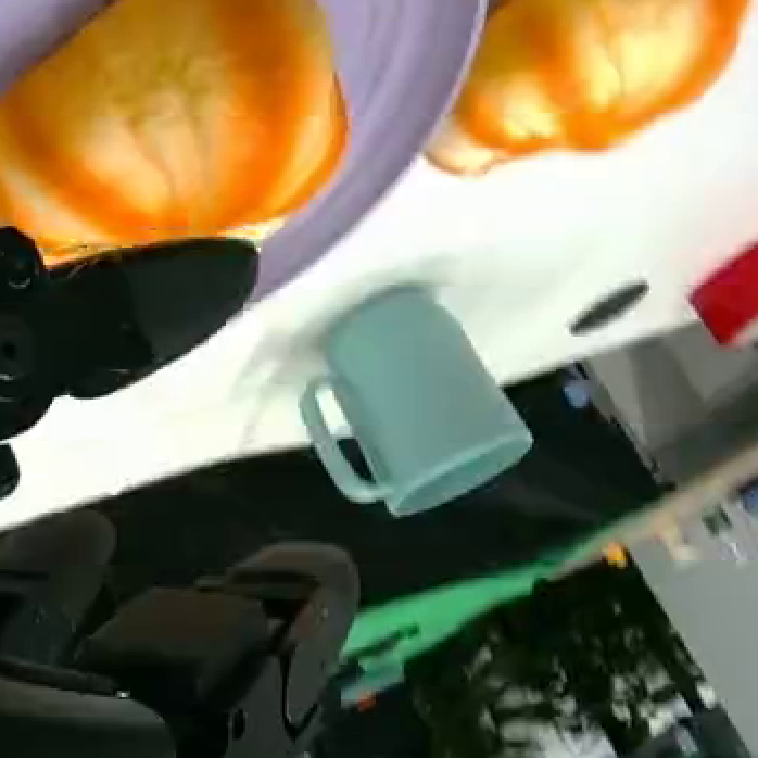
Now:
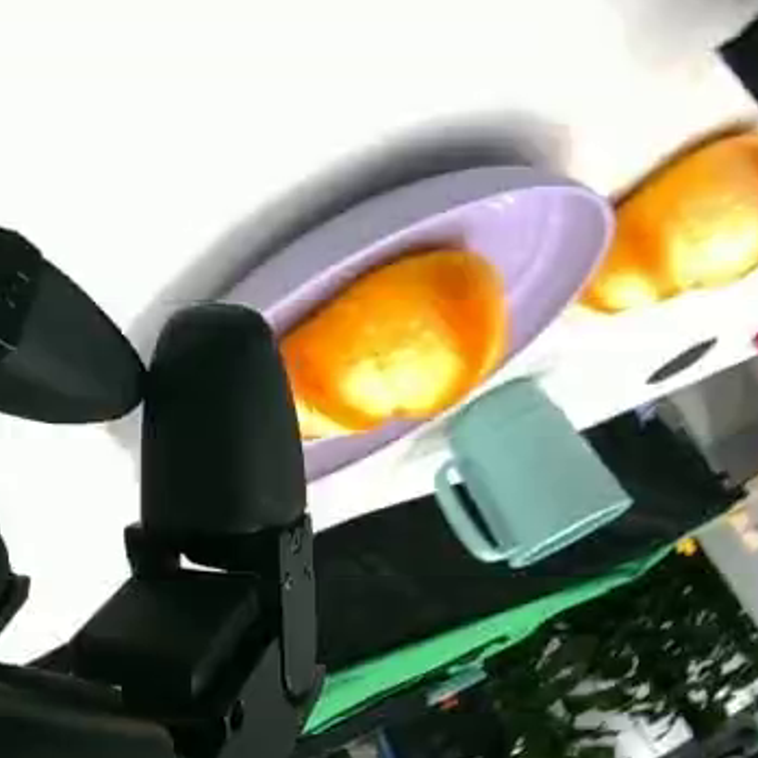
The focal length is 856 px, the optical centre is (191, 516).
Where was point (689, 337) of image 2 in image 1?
[616, 273]
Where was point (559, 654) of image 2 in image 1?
[490, 667]
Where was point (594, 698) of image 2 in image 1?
[521, 711]
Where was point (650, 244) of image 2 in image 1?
[548, 32]
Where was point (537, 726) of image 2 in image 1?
[465, 736]
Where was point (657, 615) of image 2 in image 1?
[585, 631]
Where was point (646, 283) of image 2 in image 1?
[545, 94]
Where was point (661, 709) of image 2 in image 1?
[586, 724]
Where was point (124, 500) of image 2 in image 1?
out of view
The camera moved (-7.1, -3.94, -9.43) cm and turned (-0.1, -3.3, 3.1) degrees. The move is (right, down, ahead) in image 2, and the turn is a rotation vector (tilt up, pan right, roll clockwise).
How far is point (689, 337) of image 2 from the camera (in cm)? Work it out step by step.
Same point in image 1: (616, 273)
Lens distortion: small
Without the rotation = (616, 273) rotated by (0.1, 3.3, -3.1) degrees = (665, 239)
Shift in y = 239 - 337 = -98 px
Pixels from centre = 239 - 516 = -277 px
Depth = (focal length × move down - pixels from centre × move ahead) / shift = (856 × (-3.94) - (-277) × (-9.43)) / (-98) = (-3372.64 - 2612.11) / (-98) = -5984.75 / (-98) = 61.1 cm
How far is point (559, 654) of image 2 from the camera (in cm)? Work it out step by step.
Same point in image 1: (490, 667)
Lens distortion: small
Without the rotation = (490, 667) rotated by (0.1, 3.3, -3.1) degrees = (554, 651)
Shift in x = 554 - 559 = -5 px, too small to triangulate
Depth ≈ 408.6 cm
